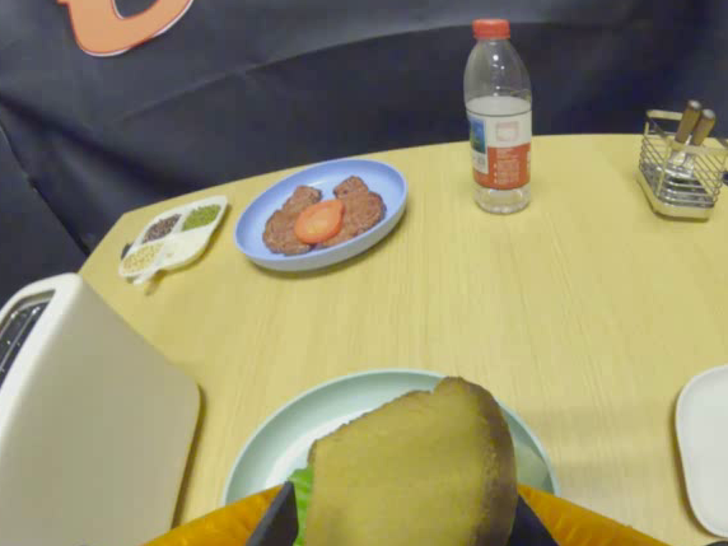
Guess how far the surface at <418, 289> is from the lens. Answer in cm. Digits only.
36.5
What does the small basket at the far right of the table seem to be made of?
It seems to be made of metal wire.
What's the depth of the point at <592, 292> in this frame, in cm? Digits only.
31.2
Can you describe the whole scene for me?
A gripper holds a slice of bread above a pale green plate on a light wood-look table. Around it are a toaster, a blue dish of browned meat with an orange-red slice on top, a divided tray of small grains or beans, a bottle and a wire basket. A dark cloth-like backdrop hangs behind the table.
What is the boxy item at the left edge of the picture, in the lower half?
A white toaster.
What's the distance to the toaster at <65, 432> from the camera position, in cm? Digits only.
16.5
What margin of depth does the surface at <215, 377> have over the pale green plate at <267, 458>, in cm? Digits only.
9.1
